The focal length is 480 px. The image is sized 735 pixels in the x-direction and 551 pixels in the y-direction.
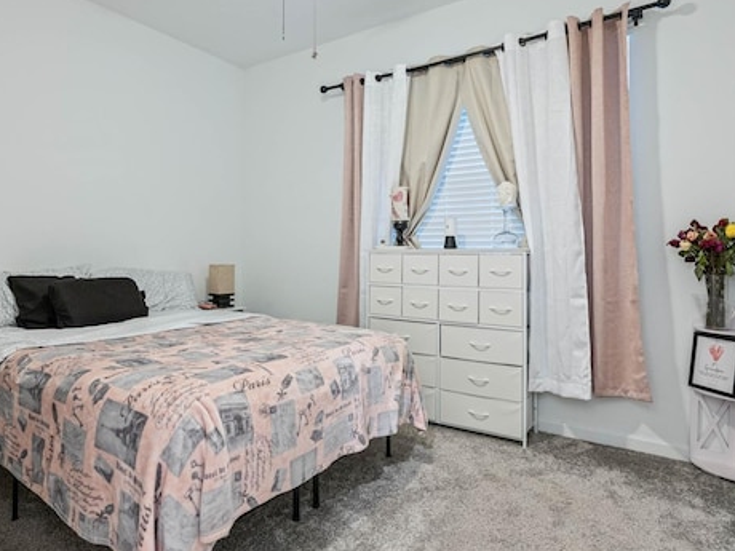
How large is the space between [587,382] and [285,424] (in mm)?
1985

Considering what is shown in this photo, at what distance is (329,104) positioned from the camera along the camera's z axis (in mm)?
4031

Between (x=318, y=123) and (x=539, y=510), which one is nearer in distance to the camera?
(x=539, y=510)

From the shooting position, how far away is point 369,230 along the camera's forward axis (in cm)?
369

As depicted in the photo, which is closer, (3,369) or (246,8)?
(3,369)

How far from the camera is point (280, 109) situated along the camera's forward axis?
4301mm

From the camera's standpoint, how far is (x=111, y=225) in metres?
3.42

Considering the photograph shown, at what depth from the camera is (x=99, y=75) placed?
3296 millimetres

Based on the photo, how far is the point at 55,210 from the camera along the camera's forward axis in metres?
3.07

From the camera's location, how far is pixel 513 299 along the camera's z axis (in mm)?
2901

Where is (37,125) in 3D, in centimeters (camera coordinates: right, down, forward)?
(-217, -99, 295)

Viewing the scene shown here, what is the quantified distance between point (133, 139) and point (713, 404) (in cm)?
405

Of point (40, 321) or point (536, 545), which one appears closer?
point (536, 545)

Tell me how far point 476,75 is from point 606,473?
2.48m

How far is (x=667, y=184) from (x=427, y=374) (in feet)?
5.75

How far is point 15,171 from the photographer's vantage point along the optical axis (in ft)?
9.34

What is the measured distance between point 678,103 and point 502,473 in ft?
7.27

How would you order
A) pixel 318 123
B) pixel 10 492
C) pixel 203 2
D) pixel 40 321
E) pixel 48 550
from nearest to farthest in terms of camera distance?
pixel 48 550 → pixel 10 492 → pixel 40 321 → pixel 203 2 → pixel 318 123

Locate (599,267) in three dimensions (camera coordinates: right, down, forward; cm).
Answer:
(132, -5, 292)

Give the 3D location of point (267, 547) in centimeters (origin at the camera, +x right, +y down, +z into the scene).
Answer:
(-38, 101, 181)

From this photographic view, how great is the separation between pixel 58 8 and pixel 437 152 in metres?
2.78

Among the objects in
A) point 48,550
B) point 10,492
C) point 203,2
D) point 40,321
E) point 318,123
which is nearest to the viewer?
point 48,550

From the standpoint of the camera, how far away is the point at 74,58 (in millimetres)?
3135
